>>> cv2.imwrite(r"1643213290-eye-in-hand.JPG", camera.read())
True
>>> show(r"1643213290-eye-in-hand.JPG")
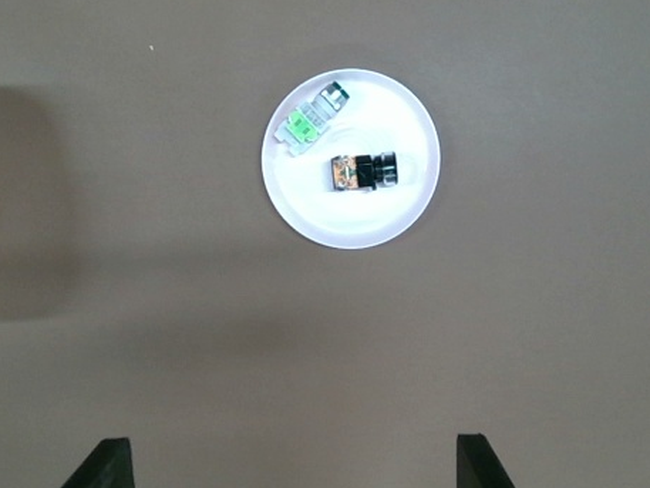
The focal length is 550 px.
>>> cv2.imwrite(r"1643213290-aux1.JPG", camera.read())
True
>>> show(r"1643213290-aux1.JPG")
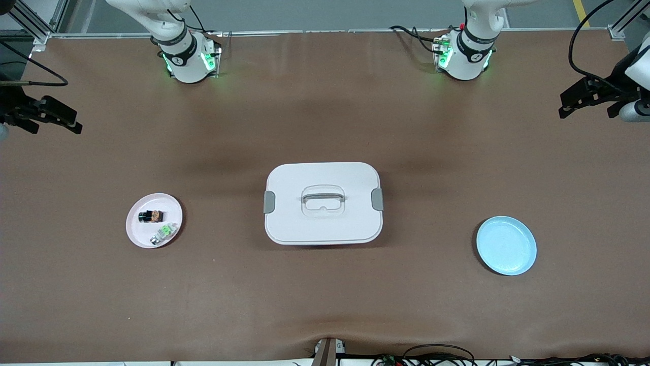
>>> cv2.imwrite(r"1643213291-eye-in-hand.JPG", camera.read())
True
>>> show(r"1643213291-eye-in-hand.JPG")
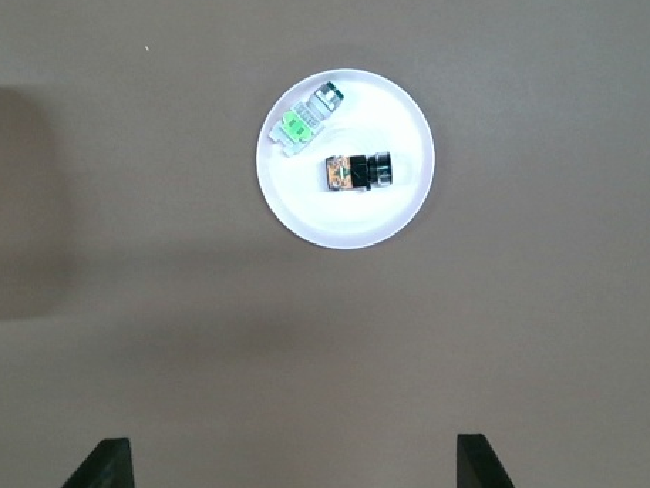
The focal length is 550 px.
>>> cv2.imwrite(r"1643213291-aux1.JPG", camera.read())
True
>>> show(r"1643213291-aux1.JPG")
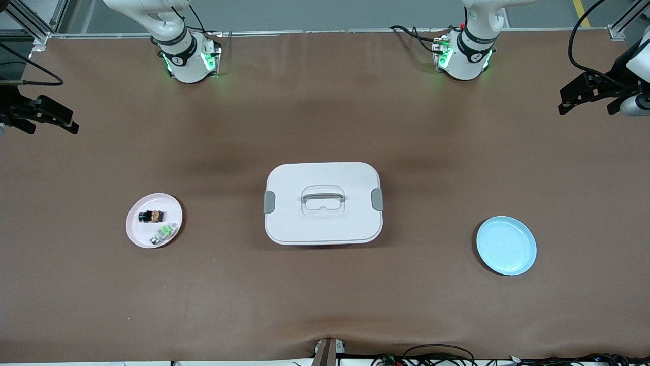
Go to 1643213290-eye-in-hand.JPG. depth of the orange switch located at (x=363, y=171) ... 56.9 centimetres
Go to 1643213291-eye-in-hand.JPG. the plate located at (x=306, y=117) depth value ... 55.5 centimetres
